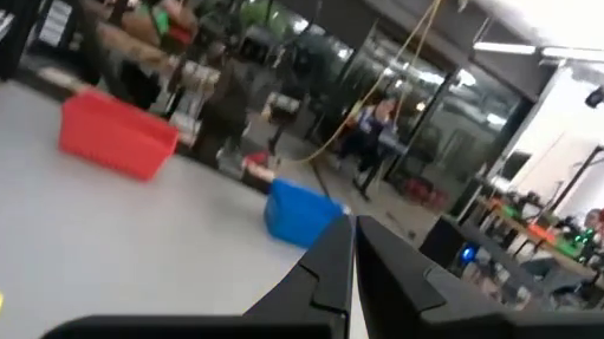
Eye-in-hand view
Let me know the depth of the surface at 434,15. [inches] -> 149.3
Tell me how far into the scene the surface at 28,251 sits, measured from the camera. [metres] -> 0.367
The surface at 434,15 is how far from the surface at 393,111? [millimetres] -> 1030
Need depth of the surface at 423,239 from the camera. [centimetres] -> 374.1
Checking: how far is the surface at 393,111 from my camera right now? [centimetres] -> 399.9
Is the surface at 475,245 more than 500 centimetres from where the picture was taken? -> nope
